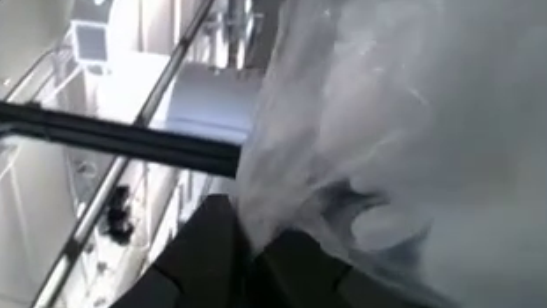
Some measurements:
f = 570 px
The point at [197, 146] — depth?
67.3 cm
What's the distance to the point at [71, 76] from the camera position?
351.9 cm
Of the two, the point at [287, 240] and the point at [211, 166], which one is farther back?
the point at [211, 166]
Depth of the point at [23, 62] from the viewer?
320.9 cm
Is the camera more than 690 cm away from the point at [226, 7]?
no
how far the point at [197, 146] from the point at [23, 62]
294.9 cm
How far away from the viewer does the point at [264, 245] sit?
8.5 cm
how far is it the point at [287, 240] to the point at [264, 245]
0.3 cm
